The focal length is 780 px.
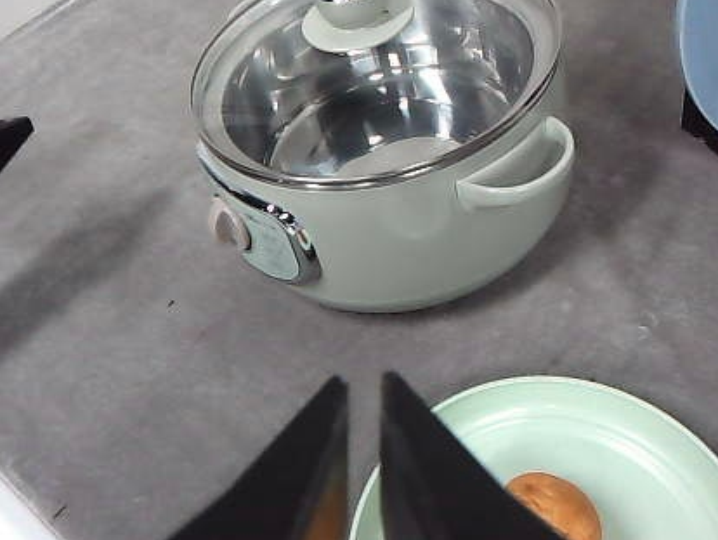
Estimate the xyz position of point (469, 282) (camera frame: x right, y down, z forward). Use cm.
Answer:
(6.9, 0.7, 48.9)

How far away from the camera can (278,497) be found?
0.262 feet

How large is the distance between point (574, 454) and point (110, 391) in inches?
12.05

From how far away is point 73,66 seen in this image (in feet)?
2.706

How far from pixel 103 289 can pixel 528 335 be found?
1.057 ft

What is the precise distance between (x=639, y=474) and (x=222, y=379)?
262mm

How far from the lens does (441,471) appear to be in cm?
8.5

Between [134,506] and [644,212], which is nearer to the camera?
[134,506]

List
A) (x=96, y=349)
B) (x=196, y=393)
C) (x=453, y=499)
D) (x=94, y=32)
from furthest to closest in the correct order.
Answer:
(x=94, y=32), (x=96, y=349), (x=196, y=393), (x=453, y=499)

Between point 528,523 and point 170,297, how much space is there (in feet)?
1.748

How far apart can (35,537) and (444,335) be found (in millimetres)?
277

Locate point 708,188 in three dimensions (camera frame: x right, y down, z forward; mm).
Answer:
(242, -57, 543)

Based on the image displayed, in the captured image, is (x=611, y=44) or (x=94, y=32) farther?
(x=94, y=32)

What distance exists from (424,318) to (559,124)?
0.158 metres

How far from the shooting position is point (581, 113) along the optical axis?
61.6 cm

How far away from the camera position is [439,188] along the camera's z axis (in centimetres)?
42.8

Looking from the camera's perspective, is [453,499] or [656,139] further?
[656,139]

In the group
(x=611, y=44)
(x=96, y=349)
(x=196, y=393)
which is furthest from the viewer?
(x=611, y=44)

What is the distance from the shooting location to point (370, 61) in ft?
1.854

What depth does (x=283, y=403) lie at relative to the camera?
0.507 meters

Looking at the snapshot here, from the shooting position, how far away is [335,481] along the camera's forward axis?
0.309ft

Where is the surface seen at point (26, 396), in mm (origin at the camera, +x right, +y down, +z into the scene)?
(-230, 87, 556)

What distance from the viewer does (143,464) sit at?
50.1cm
